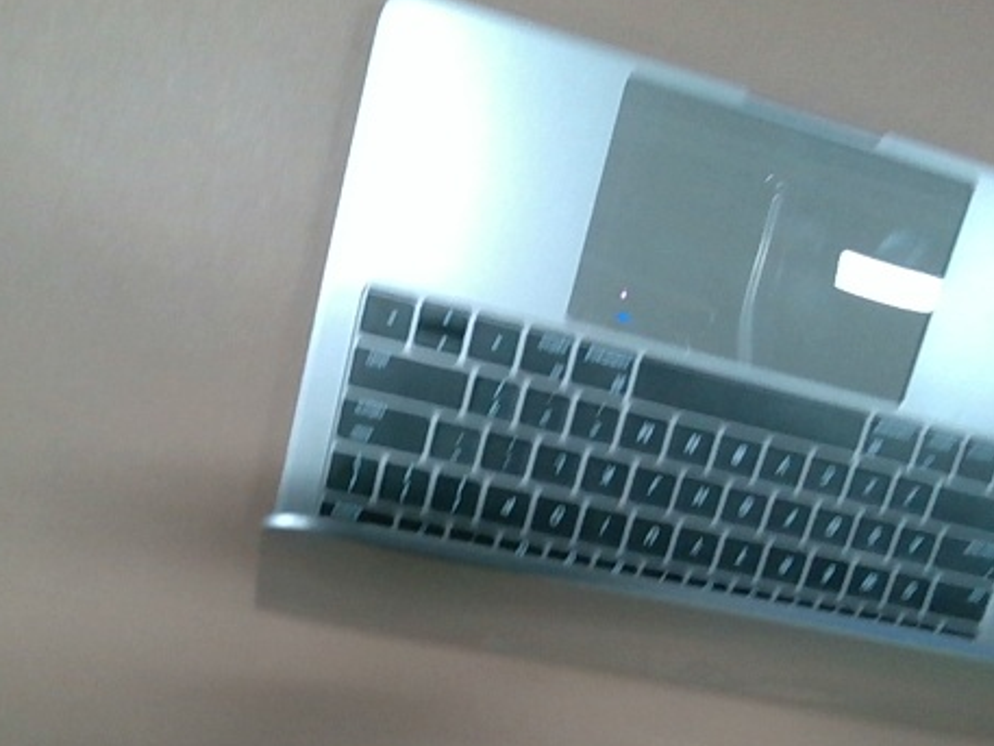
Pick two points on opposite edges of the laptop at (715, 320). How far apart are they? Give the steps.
True size ~ 17.9 cm
Opposite edges: (655, 596), (764, 101)
Size in the image = sqrt((764 - 655)**2 + (596 - 101)**2) = 507 px
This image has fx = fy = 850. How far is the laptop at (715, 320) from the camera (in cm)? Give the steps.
Depth = focal length * true size / size in the image = 850 * 17.9 / 507 = 30.0 cm
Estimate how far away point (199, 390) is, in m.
0.290
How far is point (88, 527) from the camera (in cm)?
29.6
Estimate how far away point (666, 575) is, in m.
0.321
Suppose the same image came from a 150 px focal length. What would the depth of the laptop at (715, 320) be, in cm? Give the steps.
Depth = focal length * true size / size in the image = 150 * 17.9 / 507 = 5.3 cm
